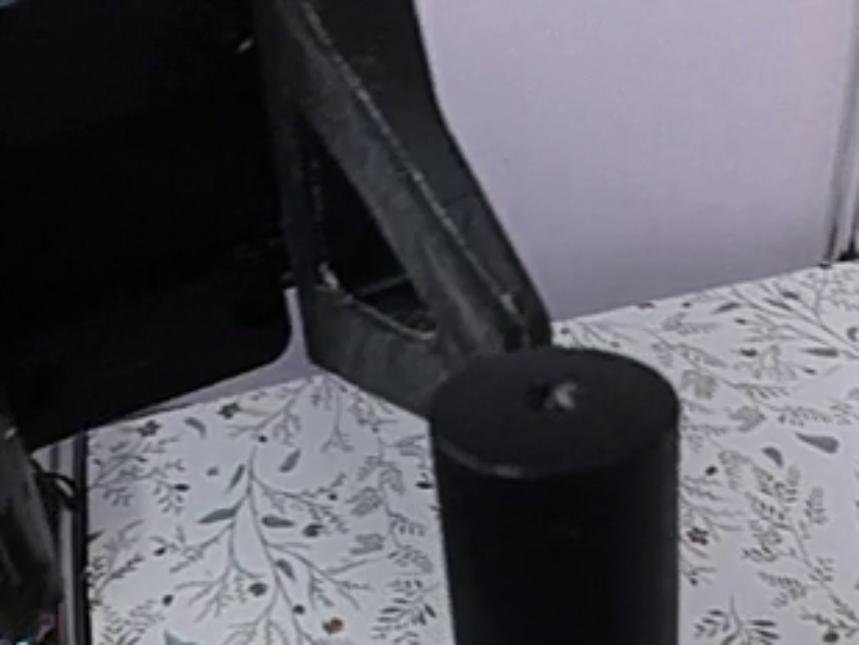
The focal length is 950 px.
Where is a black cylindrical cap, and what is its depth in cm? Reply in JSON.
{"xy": [554, 440], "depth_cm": 4.7}
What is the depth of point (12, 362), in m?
0.13
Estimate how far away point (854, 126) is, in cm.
85.0
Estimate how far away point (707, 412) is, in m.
0.68
